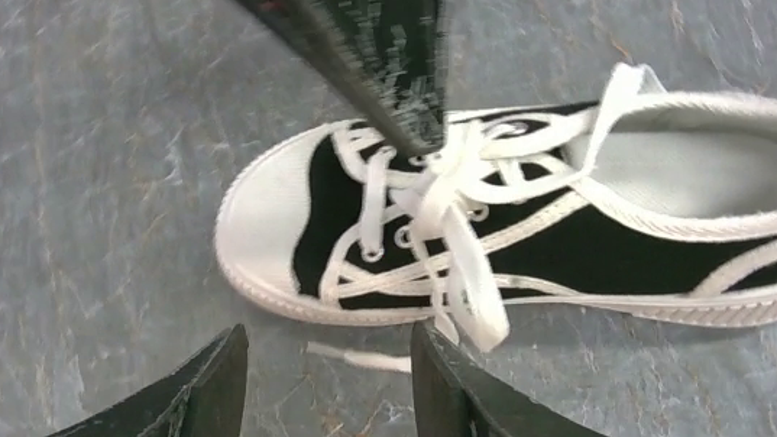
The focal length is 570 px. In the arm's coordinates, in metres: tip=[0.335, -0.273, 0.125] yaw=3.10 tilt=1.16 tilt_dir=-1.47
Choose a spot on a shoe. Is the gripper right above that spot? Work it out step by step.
Shoe: at (637, 158)
Where the gripper would land: (414, 370)
Gap right in the image ≈ 0.096 m
Gap up in the image ≈ 0.075 m
Image right, in the arm's axes = (cos(yaw), sin(yaw)) = (cos(3.10), sin(3.10)) = (-0.999, 0.042)
Image up, in the arm's axes = (-sin(yaw), cos(yaw)) = (-0.042, -0.999)
Move = gap right × image right + gap up × image up = 0.096 × (-0.999, 0.042) + 0.075 × (-0.042, -0.999) = (-0.099, -0.071) m
Goal = tip + move = (0.335, -0.273) + (-0.099, -0.071) = (0.236, -0.344) m
Distance to move = √((-0.099)² + (-0.071)²) = 0.122 m
Lined up (within 0.02 m)? 0.122 ≥ 0.02, so no
